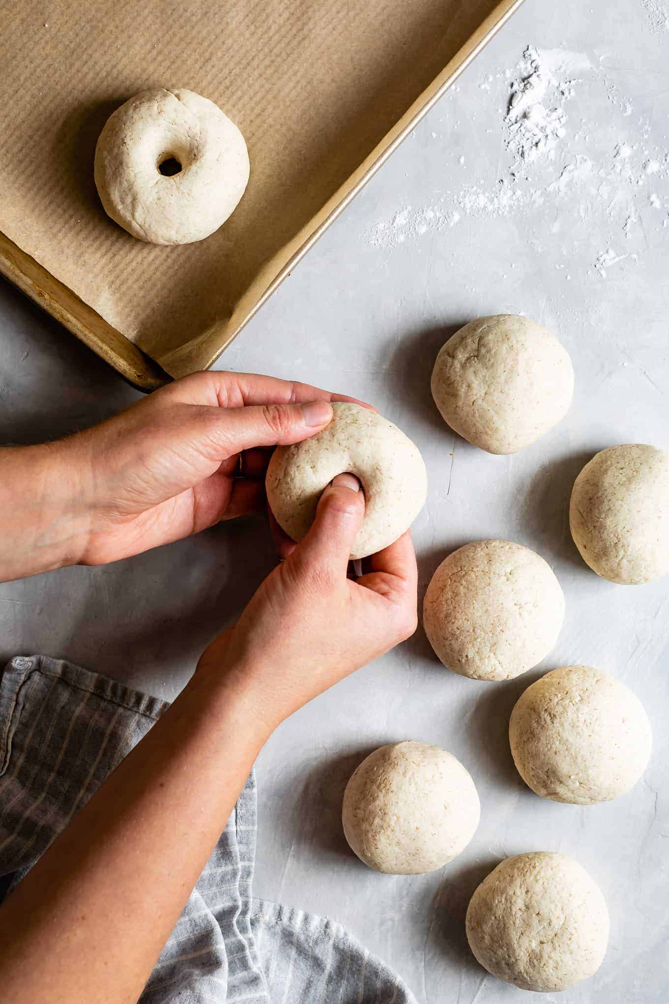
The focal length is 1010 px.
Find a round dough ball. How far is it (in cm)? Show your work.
Pixel: (358, 458)
Endpoints: (268, 476), (426, 476)
Size in the image = 426 − 268 = 158 px
Actual size ≈ 8.8 cm
Depth = focal length × actual size ÷ size in the image = 1010 × 8.8 ÷ 158 = 56.3 cm
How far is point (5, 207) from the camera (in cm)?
64.2
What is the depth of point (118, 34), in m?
0.641
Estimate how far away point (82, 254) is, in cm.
64.5
